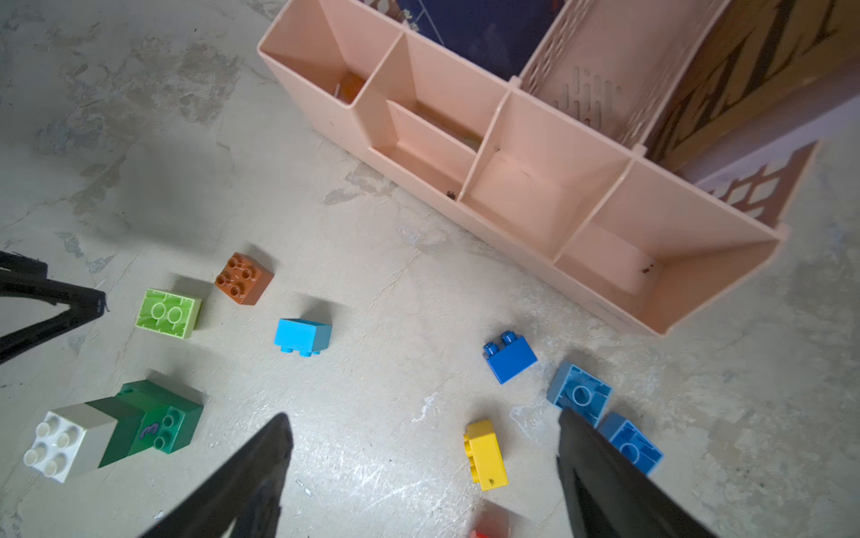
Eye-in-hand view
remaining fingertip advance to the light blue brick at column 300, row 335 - 0.125 metres.
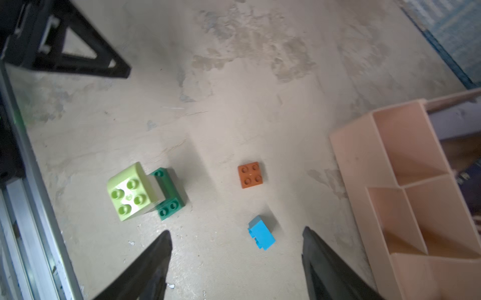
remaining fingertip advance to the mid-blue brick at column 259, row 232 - 0.091 metres.
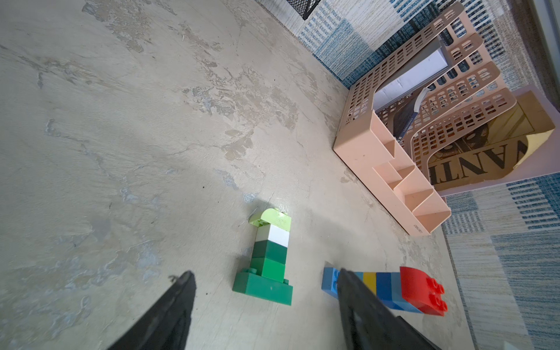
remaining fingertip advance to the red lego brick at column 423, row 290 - 0.068 metres.
